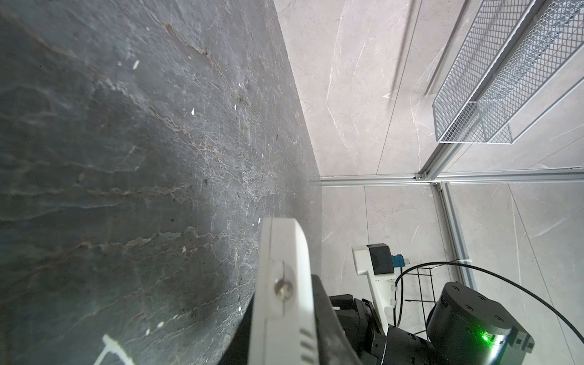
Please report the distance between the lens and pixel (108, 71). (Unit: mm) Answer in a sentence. The distance from the camera to pixel (108, 71) is 84 millimeters.
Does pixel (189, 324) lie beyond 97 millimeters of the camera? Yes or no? Yes.
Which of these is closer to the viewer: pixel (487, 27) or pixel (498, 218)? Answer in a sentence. Of pixel (487, 27) and pixel (498, 218), nearest the camera position is pixel (487, 27).
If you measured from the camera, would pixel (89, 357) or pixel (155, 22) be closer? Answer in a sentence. In this photo, of pixel (89, 357) and pixel (155, 22), the one closer to the camera is pixel (89, 357).
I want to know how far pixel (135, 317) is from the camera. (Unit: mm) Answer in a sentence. Pixel (135, 317) has a depth from the camera of 97 millimeters.
